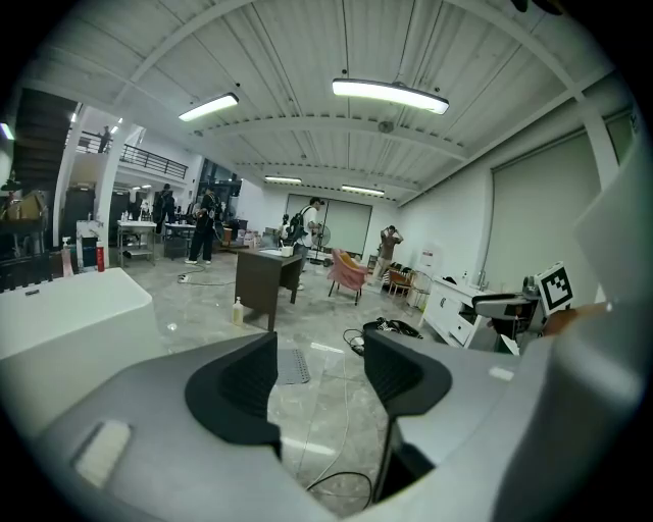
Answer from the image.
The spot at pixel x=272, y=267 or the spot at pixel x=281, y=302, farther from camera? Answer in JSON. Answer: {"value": "spot at pixel x=281, y=302"}
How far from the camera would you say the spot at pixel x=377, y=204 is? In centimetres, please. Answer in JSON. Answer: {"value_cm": 490}
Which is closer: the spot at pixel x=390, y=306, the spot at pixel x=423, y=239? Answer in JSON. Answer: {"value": "spot at pixel x=390, y=306"}
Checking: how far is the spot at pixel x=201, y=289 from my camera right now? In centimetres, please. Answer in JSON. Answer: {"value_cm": 189}
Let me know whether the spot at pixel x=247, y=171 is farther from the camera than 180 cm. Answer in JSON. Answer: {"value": true}
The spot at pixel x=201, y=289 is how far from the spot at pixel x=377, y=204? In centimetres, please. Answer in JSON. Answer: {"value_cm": 520}
